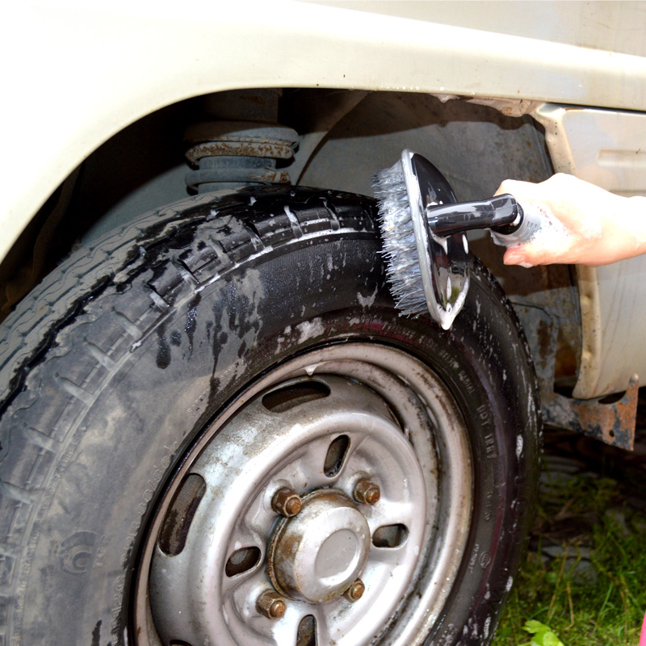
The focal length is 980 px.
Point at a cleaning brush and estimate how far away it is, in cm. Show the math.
Position in the image: (437, 235)
Edge pixels: (425, 159), (448, 327)
Span in pixels = sqrt((448 - 425)**2 + (327 - 159)**2) = 170 px
Actual span ~ 13.9 cm
Depth = focal length * actual span / span in pixels = 980 * 13.9 / 170 = 80.1 cm
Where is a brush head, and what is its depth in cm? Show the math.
Position in the image: (400, 240)
Edge pixels: (387, 169), (411, 314)
Span in pixels = sqrt((411 - 387)**2 + (314 - 169)**2) = 147 px
Actual span ~ 12.4 cm
Depth = focal length * actual span / span in pixels = 980 * 12.4 / 147 = 82.7 cm
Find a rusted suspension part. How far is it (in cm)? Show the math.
Position in the image: (237, 154)
Edge pixels: (187, 159), (295, 148)
Span in pixels = sqrt((295 - 187)**2 + (159 - 148)**2) = 109 px
Actual span ~ 9.8 cm
Depth = focal length * actual span / span in pixels = 980 * 9.8 / 109 = 88.1 cm
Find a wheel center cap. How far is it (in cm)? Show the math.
Position in the image: (320, 547)
Edge pixels: (289, 596), (350, 499)
Span in pixels = sqrt((350 - 289)**2 + (596 - 499)**2) = 115 px
Actual span ~ 10.2 cm
Depth = focal length * actual span / span in pixels = 980 * 10.2 / 115 = 86.9 cm
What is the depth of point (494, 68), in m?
0.853
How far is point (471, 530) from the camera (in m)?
0.996
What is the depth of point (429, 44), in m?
0.809
